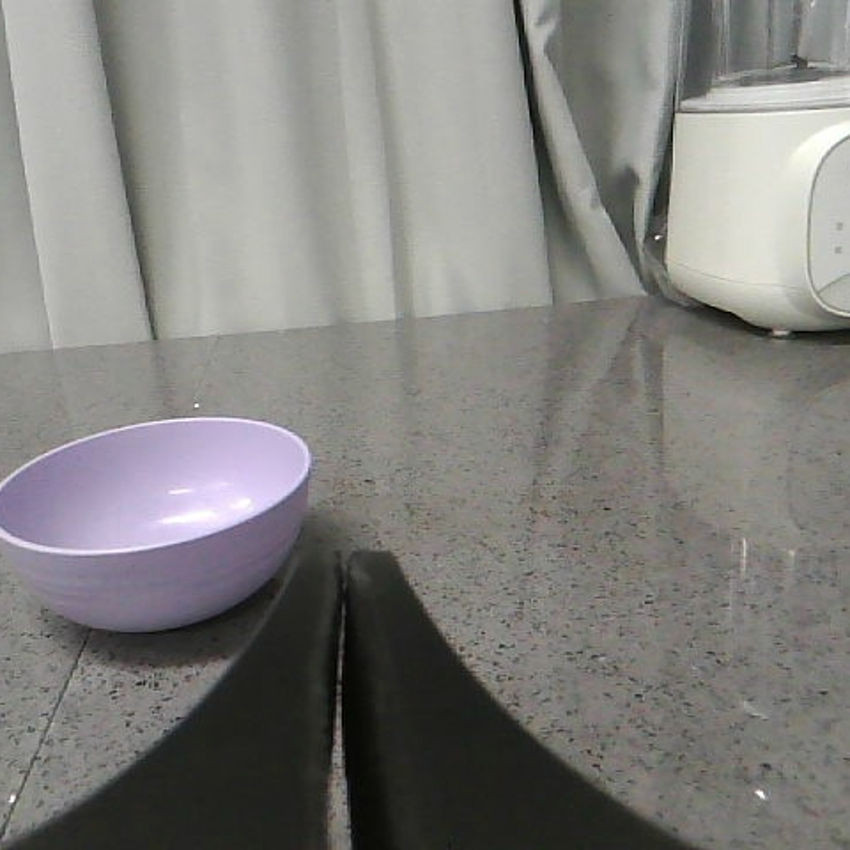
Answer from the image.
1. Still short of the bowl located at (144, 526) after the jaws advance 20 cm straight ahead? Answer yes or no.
Yes.
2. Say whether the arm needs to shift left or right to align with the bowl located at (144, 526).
Left.
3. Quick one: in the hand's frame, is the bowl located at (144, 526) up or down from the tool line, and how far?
13.5 cm down.
